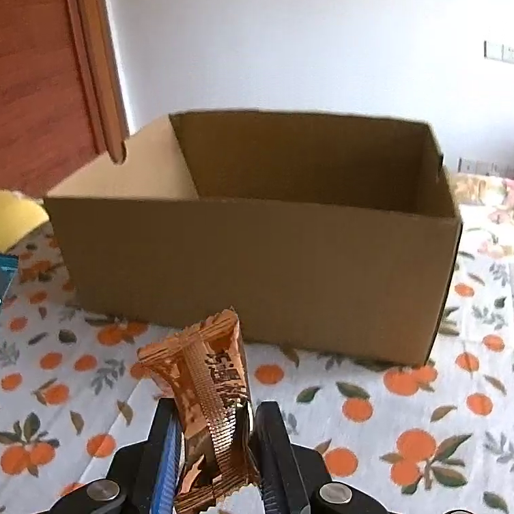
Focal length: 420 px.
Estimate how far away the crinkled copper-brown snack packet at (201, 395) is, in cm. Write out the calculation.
True size: about 5.0 cm
Edge pixels: (185, 328), (227, 496)
Size in pixels = sqrt((227 - 185)^2 + (496 - 328)^2) = 173 px
Depth = focal length * true size / size in pixels = 420 * 5.0 / 173 = 12.1 cm
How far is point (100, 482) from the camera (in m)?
0.079
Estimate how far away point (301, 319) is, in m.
0.293
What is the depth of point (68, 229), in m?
0.317
